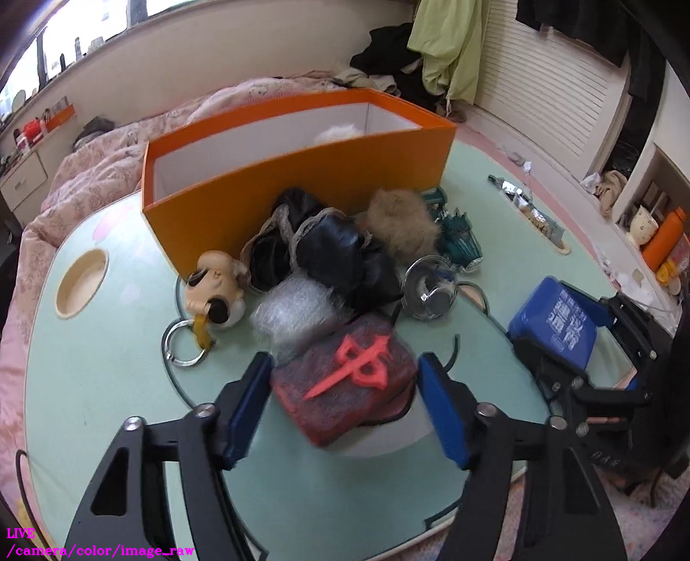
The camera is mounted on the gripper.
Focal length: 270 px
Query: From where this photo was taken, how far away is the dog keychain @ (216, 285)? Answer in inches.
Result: 4.6
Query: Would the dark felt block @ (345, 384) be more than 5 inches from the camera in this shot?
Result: Nope.
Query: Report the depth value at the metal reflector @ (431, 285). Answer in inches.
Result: 5.3
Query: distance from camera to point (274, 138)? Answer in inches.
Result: 8.7
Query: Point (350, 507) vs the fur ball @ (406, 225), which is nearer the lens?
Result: point (350, 507)
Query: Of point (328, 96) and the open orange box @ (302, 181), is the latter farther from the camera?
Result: Nope.
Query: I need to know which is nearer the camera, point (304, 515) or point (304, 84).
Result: point (304, 515)
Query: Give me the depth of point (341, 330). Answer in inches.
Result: 4.6
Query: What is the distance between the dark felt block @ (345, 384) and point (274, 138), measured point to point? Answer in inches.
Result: 9.1
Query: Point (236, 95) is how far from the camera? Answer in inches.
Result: 16.1
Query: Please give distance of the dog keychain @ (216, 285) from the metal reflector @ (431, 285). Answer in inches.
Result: 4.3
